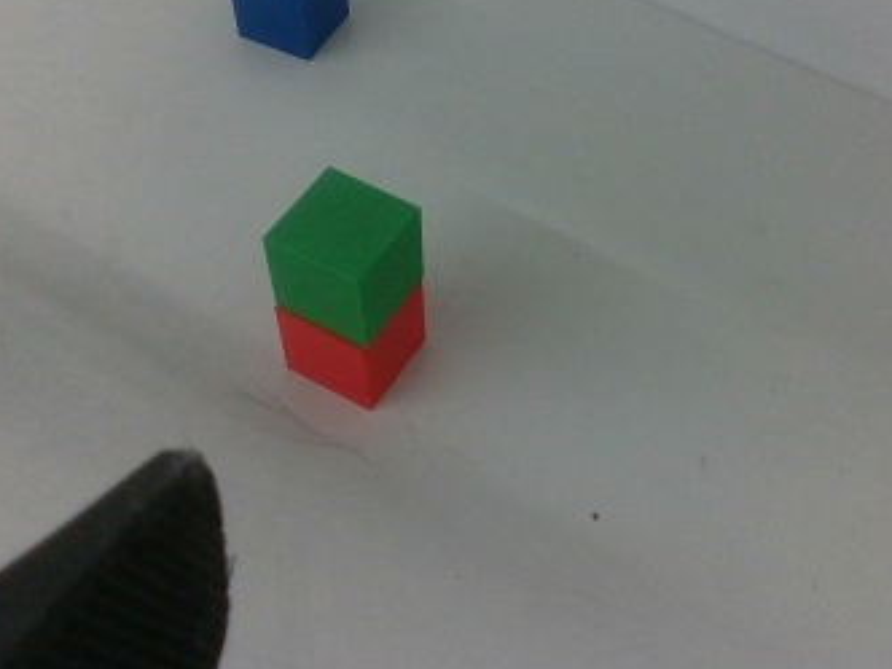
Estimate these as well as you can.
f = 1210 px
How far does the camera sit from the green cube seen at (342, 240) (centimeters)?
52.2 centimeters

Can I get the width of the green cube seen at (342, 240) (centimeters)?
7.1 centimeters

